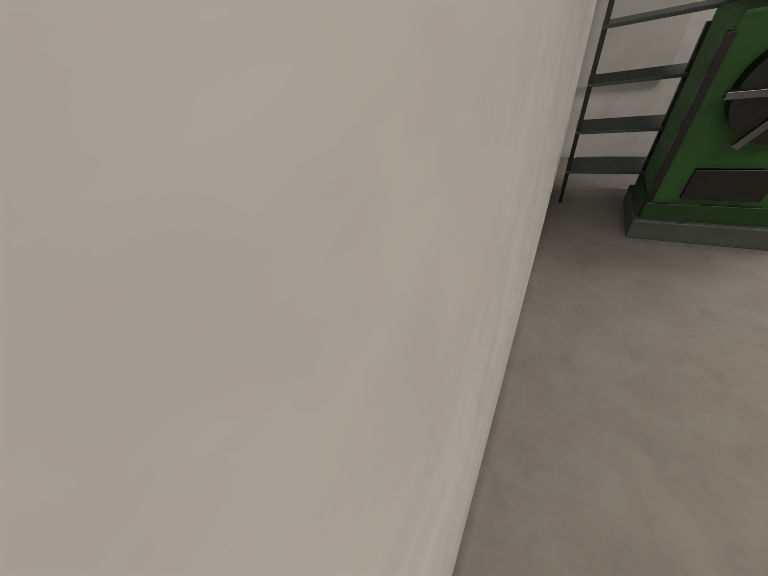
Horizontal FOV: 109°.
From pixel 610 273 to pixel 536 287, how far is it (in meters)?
0.71

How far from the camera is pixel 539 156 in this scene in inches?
24.92

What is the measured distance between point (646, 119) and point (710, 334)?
244.1 centimetres

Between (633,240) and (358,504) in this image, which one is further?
(633,240)

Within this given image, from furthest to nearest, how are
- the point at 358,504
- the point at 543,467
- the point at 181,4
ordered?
the point at 543,467
the point at 358,504
the point at 181,4

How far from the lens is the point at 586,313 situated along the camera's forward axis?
7.920ft

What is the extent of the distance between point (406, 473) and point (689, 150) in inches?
144.24

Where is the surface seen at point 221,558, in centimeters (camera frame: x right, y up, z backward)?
(-3.8, -6.3, -6.3)

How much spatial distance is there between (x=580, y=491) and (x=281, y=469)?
221.0 cm

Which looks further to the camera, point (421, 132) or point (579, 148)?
point (579, 148)

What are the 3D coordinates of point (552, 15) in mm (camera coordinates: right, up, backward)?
(210, 339, -341)

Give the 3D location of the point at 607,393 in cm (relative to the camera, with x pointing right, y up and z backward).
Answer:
(157.0, -74.1, -192.2)

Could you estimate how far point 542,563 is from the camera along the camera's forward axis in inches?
55.48

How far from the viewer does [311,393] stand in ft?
0.26

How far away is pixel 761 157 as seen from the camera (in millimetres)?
2207

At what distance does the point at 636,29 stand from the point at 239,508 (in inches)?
222.98

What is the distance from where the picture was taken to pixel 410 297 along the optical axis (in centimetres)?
13.0

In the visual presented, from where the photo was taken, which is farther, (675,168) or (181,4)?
(675,168)

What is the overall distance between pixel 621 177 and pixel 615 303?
2604mm

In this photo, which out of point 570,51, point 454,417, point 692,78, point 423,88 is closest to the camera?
point 423,88

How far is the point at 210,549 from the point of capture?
60 millimetres

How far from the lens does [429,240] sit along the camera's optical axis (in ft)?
0.45

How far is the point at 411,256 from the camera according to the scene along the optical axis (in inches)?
4.77
